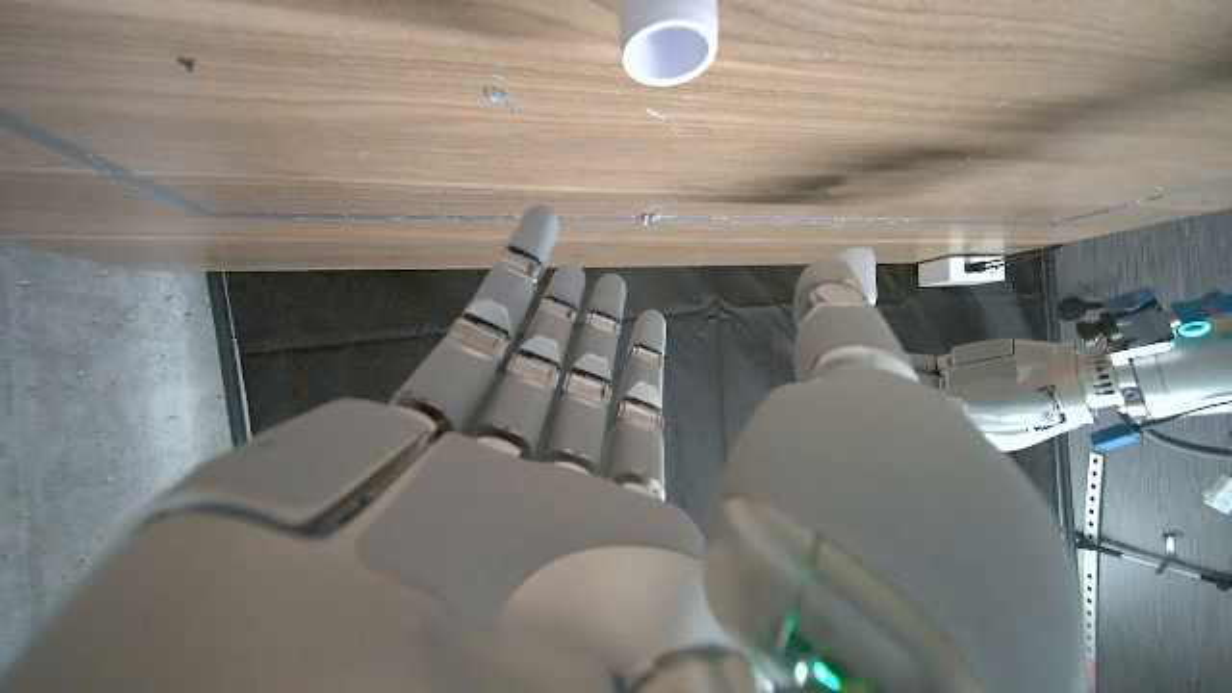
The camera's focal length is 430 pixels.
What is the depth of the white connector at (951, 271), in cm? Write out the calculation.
Physical size ≈ 16.0 cm
Opposite edges: (919, 271), (1003, 271)
Size in the image = 1003 − 919 = 84 px
Depth = focal length × physical size / size in the image = 430 × 16.0 / 84 = 81.9 cm
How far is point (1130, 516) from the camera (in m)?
1.552
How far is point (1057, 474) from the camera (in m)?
0.950
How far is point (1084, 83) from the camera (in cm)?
26.2
